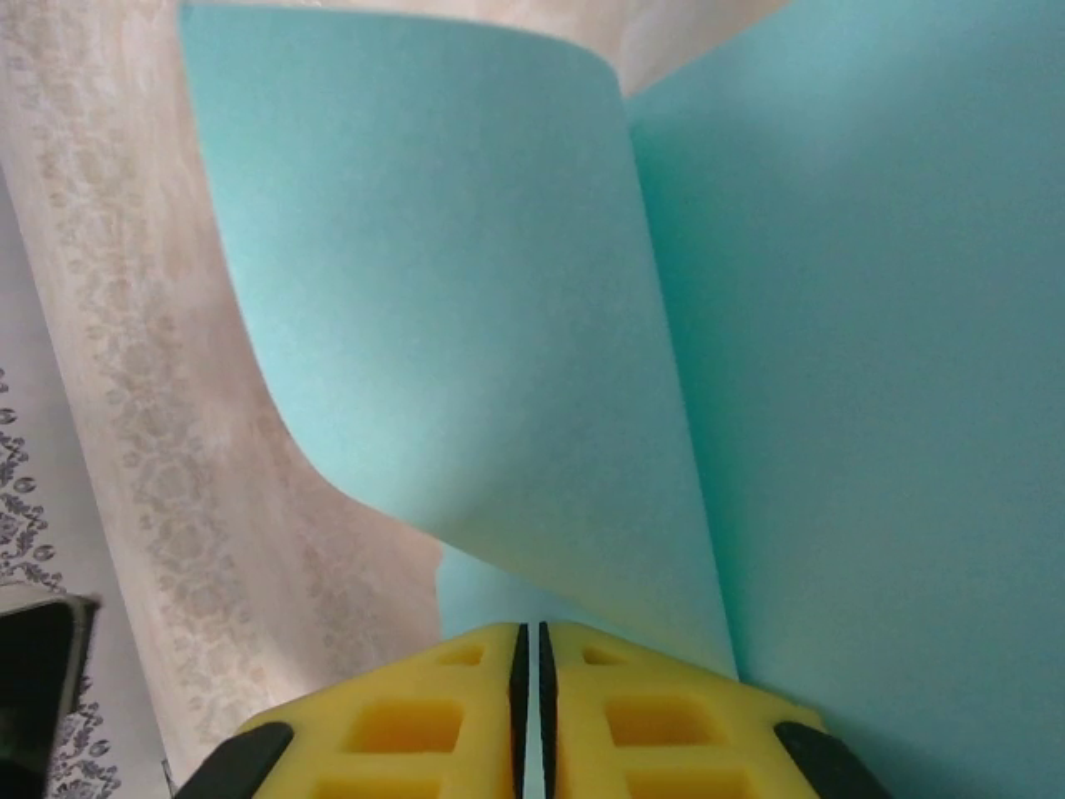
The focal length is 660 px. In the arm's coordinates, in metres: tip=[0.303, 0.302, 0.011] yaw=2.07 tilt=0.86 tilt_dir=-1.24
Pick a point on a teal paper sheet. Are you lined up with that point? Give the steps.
Teal paper sheet: at (852, 170)
Where the gripper would land if lowered straight down: (563, 638)
Error right in the picture ≈ 0.033 m
Error up in the picture ≈ 0.065 m
Picture right, in the arm's axes = (cos(yaw), sin(yaw)) = (cos(2.07), sin(2.07)) = (-0.479, 0.878)
Picture up, in the arm's axes = (-sin(yaw), cos(yaw)) = (-0.878, -0.479)
Move = error right × picture right + error up × picture up = 0.033 × (-0.479, 0.878) + 0.065 × (-0.878, -0.479) = (-0.073, -0.002) m
Target = tip + move = (0.303, 0.302) + (-0.073, -0.002) = (0.230, 0.300) m
Length of the move = √((-0.073)² + (-0.002)²) = 0.073 m
Lined up (within 0.02 m)? 0.073 ≥ 0.02, so no
